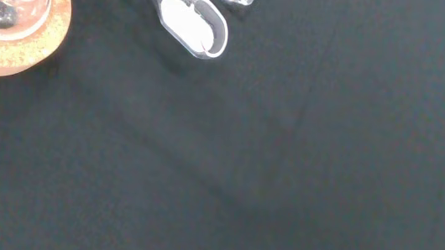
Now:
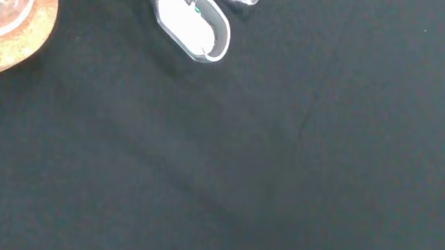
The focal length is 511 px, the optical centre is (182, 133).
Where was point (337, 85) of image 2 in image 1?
[332, 77]
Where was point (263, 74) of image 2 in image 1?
[260, 69]
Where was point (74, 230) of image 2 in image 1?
[90, 213]
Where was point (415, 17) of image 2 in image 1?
[405, 12]
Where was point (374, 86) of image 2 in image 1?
[367, 78]
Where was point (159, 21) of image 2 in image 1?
[162, 22]
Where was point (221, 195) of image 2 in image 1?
[224, 181]
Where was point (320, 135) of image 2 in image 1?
[316, 125]
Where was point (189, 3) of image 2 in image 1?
[189, 5]
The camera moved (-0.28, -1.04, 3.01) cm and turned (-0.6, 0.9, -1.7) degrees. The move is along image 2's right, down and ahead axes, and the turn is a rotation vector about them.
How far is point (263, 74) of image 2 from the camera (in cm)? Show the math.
In image 1: (260, 69)
Lens distortion: small
Corrected for the turn = (260, 69) rotated by (0.6, -0.9, 1.7) degrees = (254, 66)
Parallax in x = 254 - 263 = -9 px, too small to triangulate
Estimated depth ≈ 38.6 cm
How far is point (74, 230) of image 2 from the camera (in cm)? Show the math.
In image 1: (90, 213)
Lens distortion: small
Corrected for the turn = (90, 213) rotated by (0.6, -0.9, 1.7) degrees = (80, 205)
Parallax in y = 205 - 230 = -25 px
Pixels from centre = 205 - 133 = 72 px
Depth = (focal length · move down - pixels from centre · move ahead) / parallax = (511 · (-1.04) - 72 · 3.01) / (-25) = (-531.44 - 216.72) / (-25) = -748.16 / (-25) = 29.9 cm
